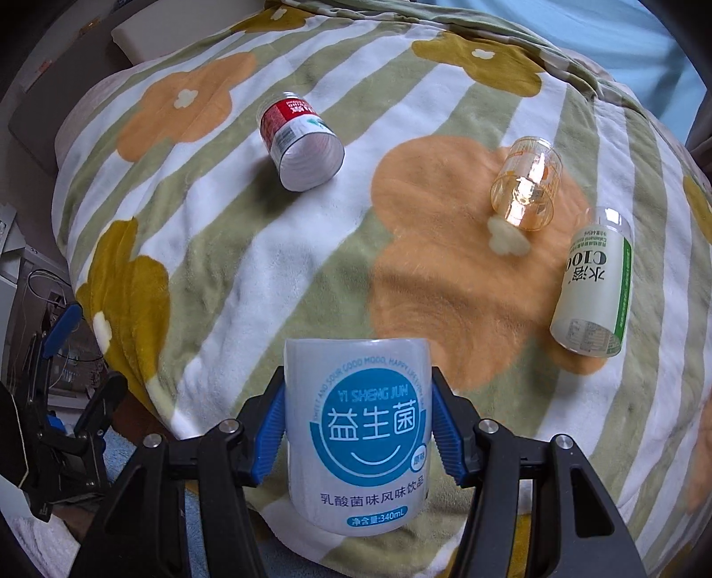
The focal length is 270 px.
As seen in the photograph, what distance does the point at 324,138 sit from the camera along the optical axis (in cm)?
19.9

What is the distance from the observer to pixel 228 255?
230 millimetres

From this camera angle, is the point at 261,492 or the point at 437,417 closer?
the point at 437,417

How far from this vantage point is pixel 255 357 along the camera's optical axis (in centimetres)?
20.2

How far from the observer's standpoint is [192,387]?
0.209 metres

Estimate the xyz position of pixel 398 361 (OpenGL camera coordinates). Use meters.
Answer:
(0.014, -0.019, -0.088)

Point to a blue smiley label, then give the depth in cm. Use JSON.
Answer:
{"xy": [358, 427], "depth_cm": 8.1}

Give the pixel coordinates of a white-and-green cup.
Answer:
(593, 287)

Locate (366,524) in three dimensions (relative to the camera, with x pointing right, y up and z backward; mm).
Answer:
(3, -78, -73)

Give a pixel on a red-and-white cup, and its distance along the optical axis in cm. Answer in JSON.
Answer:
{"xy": [300, 139], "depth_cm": 19.1}

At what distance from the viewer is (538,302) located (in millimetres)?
188

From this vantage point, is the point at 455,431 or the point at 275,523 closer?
the point at 455,431

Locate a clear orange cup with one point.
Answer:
(530, 189)

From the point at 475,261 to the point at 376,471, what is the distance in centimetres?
18.4

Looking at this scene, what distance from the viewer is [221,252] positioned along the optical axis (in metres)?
0.233

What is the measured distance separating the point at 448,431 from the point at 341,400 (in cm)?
3.7

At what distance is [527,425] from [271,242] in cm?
25.3

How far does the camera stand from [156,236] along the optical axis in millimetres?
246

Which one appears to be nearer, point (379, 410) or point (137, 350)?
point (379, 410)

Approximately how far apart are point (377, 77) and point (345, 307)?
353 millimetres

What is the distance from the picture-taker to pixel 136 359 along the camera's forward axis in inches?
8.31
